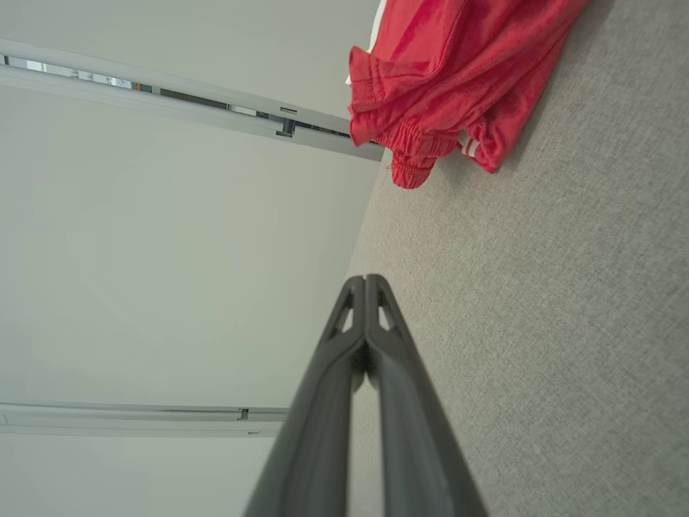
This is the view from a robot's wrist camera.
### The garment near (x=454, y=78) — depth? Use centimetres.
Close to 18.2 centimetres.

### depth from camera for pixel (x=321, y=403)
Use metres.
Roughly 0.067 metres from the viewpoint.

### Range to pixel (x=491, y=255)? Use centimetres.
21.7 centimetres, roughly.

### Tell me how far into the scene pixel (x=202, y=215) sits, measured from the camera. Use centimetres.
About 86.9 centimetres from the camera.

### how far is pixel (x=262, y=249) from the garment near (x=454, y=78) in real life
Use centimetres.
My estimate is 81.7 centimetres.

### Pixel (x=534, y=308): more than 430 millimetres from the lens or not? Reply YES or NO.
NO

